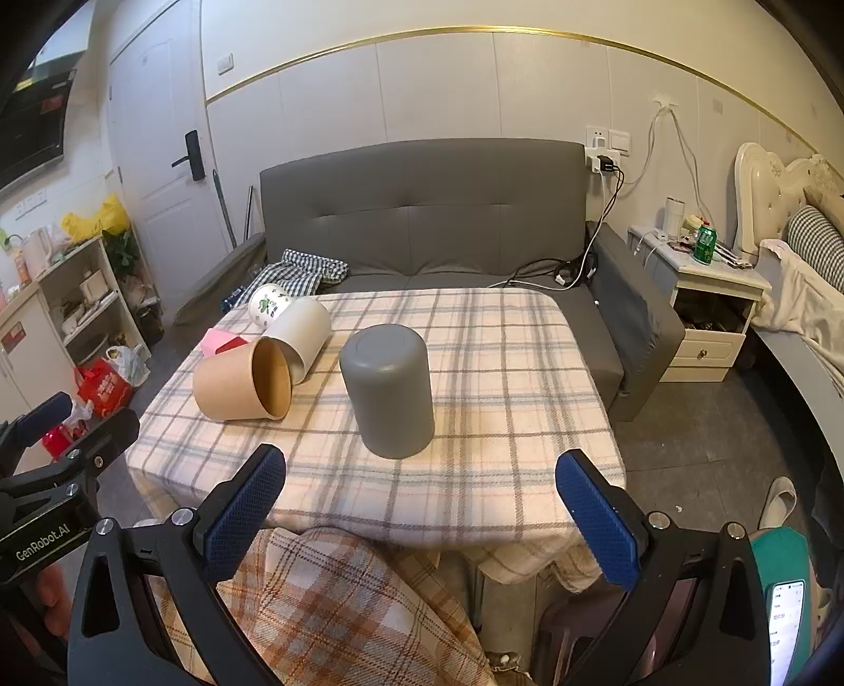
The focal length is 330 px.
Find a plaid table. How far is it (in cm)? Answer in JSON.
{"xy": [501, 369], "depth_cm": 36.2}
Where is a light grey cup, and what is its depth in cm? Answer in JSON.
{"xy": [297, 337], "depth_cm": 34.7}
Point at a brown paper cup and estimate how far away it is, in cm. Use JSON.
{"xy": [243, 388], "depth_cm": 27.7}
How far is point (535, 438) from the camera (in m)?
0.281
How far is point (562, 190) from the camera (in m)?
0.854
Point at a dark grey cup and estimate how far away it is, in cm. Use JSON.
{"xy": [389, 388], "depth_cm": 22.9}
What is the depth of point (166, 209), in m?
1.203
